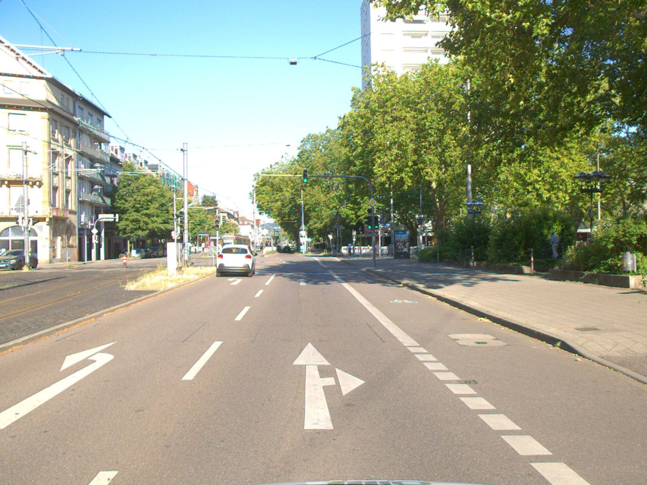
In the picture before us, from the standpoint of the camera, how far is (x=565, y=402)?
21.9 ft

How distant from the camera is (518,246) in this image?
2849 cm

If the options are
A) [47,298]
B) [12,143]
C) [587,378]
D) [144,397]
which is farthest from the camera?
[12,143]

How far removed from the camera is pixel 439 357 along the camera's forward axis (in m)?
9.46

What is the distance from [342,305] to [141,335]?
23.2ft

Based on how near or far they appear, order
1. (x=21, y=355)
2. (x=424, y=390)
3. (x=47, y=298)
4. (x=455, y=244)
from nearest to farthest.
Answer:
1. (x=424, y=390)
2. (x=21, y=355)
3. (x=47, y=298)
4. (x=455, y=244)

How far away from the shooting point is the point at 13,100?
67991 millimetres

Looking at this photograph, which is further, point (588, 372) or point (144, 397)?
point (588, 372)

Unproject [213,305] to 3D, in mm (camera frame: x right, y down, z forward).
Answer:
(-2991, 1634, 17892)

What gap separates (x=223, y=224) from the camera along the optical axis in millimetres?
41460

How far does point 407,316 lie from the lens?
15330 millimetres

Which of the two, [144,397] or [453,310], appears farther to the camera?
[453,310]

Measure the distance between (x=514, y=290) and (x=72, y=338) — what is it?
13351mm

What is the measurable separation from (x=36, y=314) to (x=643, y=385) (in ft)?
41.1

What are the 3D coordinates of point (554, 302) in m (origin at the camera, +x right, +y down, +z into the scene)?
(5.74, 1.42, 16.04)

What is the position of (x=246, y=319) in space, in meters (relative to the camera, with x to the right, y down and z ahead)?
(-1.68, 1.61, 14.41)

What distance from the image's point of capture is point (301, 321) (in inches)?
556

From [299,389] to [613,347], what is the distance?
5.21 m

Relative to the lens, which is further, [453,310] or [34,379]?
[453,310]

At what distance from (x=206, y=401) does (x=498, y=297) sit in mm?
12870

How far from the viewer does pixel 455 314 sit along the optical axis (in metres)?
15.8

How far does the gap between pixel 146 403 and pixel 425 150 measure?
58.9m

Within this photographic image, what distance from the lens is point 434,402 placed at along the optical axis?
6744 millimetres
